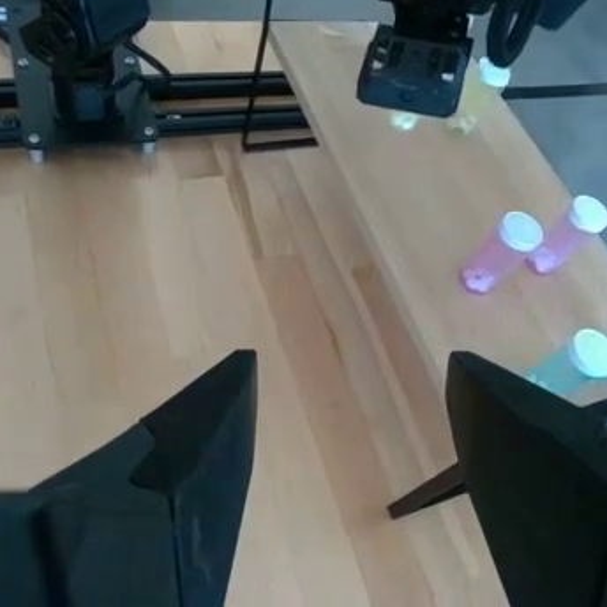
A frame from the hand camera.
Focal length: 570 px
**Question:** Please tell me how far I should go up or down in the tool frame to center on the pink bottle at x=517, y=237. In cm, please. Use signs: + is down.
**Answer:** +4.0

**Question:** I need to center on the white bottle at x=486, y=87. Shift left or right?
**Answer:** right

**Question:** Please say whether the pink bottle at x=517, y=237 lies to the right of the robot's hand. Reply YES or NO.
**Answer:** YES

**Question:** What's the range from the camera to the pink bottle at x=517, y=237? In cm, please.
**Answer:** 34.9

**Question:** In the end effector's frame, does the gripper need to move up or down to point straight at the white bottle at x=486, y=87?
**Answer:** up

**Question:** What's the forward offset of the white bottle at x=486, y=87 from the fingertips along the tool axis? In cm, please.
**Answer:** 37.7

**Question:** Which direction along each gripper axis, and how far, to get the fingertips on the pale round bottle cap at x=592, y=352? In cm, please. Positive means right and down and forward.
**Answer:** (+15.4, +9.1, +18.8)

